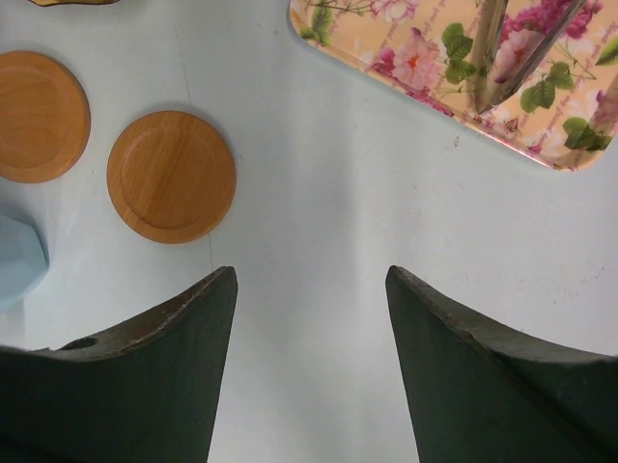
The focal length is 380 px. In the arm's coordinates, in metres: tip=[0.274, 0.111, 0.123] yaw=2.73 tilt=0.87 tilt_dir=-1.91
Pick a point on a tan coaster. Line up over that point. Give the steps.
Tan coaster: pixel (170, 168)
Going straight down, the gripper lands at: (327, 256)
Offset right in the picture ≈ -0.105 m
Offset up in the picture ≈ 0.060 m
Picture right, in the arm's axes = (cos(yaw), sin(yaw)) = (cos(2.73), sin(2.73)) = (-0.916, 0.400)
Picture up, in the arm's axes = (-sin(yaw), cos(yaw)) = (-0.400, -0.916)
Move = offset right × picture right + offset up × picture up = -0.105 × (-0.916, 0.400) + 0.060 × (-0.400, -0.916) = (0.072, -0.097) m
New position = tip + move = (0.274, 0.111) + (0.072, -0.097) = (0.346, 0.014) m
Length of the move = √(0.072² + (-0.097)²) = 0.121 m
Lined up already (within 0.02 m)? 0.121 ≥ 0.02, so no
